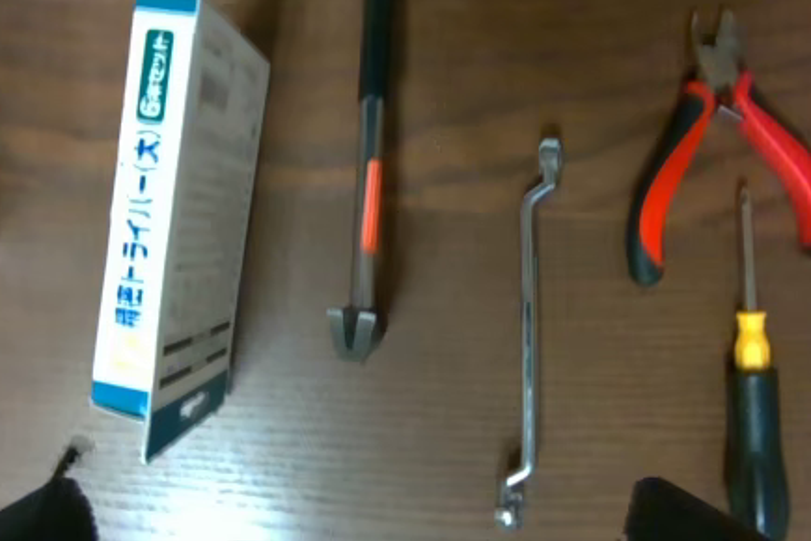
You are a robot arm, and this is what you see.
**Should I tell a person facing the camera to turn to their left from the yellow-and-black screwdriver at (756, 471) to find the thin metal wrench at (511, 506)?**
no

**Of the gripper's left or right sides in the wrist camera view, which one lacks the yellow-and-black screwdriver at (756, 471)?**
left

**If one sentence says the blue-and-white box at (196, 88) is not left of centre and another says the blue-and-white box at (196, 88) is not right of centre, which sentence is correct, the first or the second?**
the second

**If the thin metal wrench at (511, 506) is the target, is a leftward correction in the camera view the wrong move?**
yes

